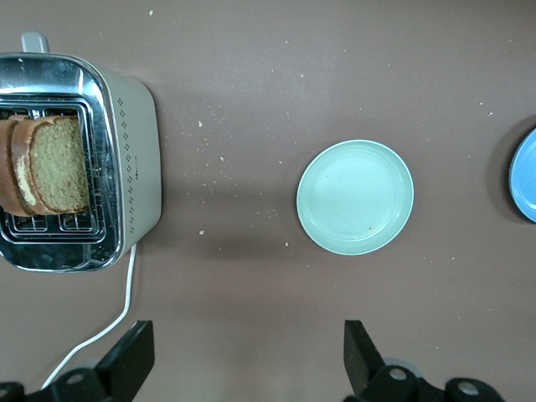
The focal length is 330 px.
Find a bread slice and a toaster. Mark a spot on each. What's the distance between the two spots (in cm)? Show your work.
Bread slice: at (47, 148), depth ~ 33.3 cm
Toaster: at (43, 83), depth ~ 33.9 cm
Gap in the image plane ~ 7.0 cm
Depth gap = 33.9 - 33.3 = 0.6 cm
Distance = sqrt(gap in the image plane**2 + depth gap**2) = sqrt(7.0**2 + 0.6**2) = 7.0 cm
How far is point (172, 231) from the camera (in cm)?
57.1
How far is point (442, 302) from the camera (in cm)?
61.9
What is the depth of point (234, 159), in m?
0.55
